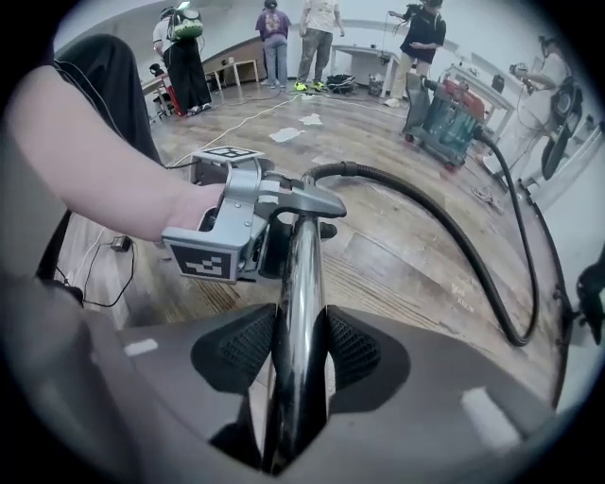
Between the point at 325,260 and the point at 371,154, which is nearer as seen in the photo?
the point at 325,260

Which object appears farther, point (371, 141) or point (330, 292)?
point (371, 141)

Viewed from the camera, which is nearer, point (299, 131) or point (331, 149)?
point (331, 149)

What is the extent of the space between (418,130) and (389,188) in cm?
58.1

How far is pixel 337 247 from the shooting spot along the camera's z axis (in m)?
0.36

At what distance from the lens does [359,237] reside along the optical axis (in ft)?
1.22

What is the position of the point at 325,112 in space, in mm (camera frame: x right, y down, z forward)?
(167, -928, 850)

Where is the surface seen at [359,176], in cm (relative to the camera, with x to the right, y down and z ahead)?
(20.8, -22.7, 48.3)

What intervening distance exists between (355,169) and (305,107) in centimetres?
93.7

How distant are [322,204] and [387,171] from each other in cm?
53.6

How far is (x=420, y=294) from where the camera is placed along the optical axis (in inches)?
11.42

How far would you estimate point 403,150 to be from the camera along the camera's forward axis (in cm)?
60.3

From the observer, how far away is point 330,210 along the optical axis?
0.16 metres

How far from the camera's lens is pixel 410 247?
352mm

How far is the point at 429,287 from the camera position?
295 millimetres

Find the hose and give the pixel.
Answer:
[454, 236]

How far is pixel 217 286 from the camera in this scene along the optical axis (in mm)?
314

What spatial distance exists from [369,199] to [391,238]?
147 millimetres
